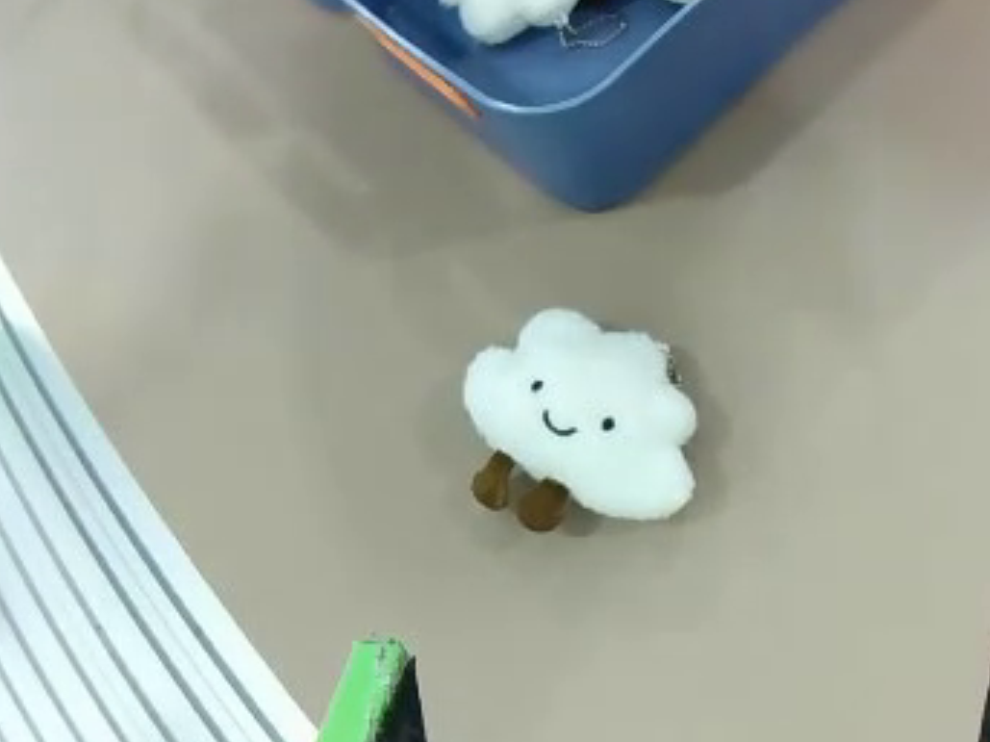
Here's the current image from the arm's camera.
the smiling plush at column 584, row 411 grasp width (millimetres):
86
